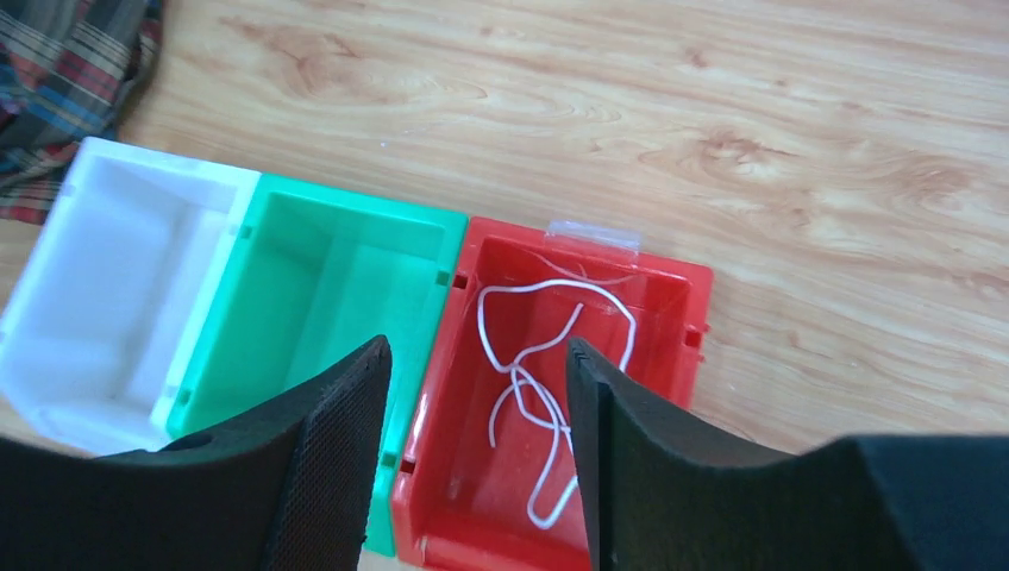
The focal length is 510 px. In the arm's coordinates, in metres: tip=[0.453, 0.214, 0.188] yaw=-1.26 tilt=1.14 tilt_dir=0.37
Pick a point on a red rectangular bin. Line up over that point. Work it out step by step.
Red rectangular bin: pixel (464, 481)
Spot straight below the gripper: (525, 389)
Offset right in the image: about -0.036 m
Offset up in the image: about -0.054 m
Image right, in the arm's axes = (cos(yaw), sin(yaw)) = (cos(-1.26), sin(-1.26)) = (0.306, -0.952)
Image up, in the arm's axes = (-sin(yaw), cos(yaw)) = (0.952, 0.306)
Move = offset right * image right + offset up * image up = -0.036 * (0.306, -0.952) + (-0.054) * (0.952, 0.306) = (-0.062, 0.018) m
New position = tip + move = (0.453, 0.214) + (-0.062, 0.018) = (0.391, 0.232) m
Distance to move = sqrt((-0.062)^2 + 0.018^2) = 0.065 m
Already lined up (within 0.02 m)? 0.065 >= 0.02, so no
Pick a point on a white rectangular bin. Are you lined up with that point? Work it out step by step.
White rectangular bin: pixel (117, 286)
Spot straight below the gripper: (525, 389)
Offset right in the image: about -0.263 m
Offset up in the image: about 0.064 m
Image right, in the arm's axes = (cos(yaw), sin(yaw)) = (cos(-1.26), sin(-1.26)) = (0.306, -0.952)
Image up, in the arm's axes = (-sin(yaw), cos(yaw)) = (0.952, 0.306)
Move = offset right * image right + offset up * image up = -0.263 * (0.306, -0.952) + 0.064 * (0.952, 0.306) = (-0.020, 0.270) m
New position = tip + move = (0.453, 0.214) + (-0.020, 0.270) = (0.433, 0.484) m
Distance to move = sqrt((-0.020)^2 + 0.270^2) = 0.271 m
Lined up (within 0.02 m)? 0.271 >= 0.02, so no
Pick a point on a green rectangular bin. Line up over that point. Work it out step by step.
Green rectangular bin: pixel (342, 262)
Spot straight below the gripper: (525, 389)
Offset right in the image: about -0.122 m
Offset up in the image: about 0.083 m
Image right, in the arm's axes = (cos(yaw), sin(yaw)) = (cos(-1.26), sin(-1.26)) = (0.306, -0.952)
Image up, in the arm's axes = (-sin(yaw), cos(yaw)) = (0.952, 0.306)
Move = offset right * image right + offset up * image up = -0.122 * (0.306, -0.952) + 0.083 * (0.952, 0.306) = (0.042, 0.142) m
New position = tip + move = (0.453, 0.214) + (0.042, 0.142) = (0.495, 0.356) m
Distance to move = sqrt(0.042^2 + 0.142^2) = 0.148 m
Already lined up (within 0.02 m)? 0.148 >= 0.02, so no
